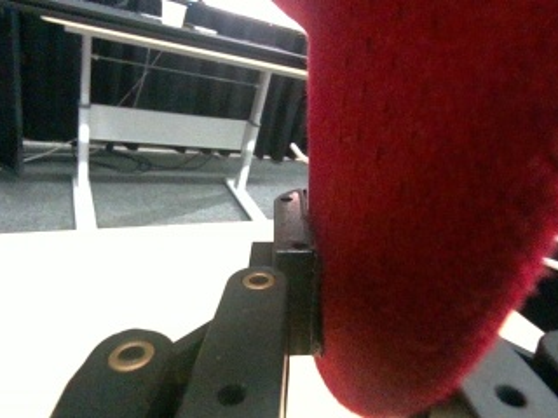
**camera to point (x=244, y=100) distance pls
Answer in centimeters. Digits only.**
194

**How far is point (x=61, y=330) to point (x=244, y=100) in centimeters? Digits only.**
175

**What's the range from the camera to point (x=96, y=98) in centimeters? Digits only.**
167

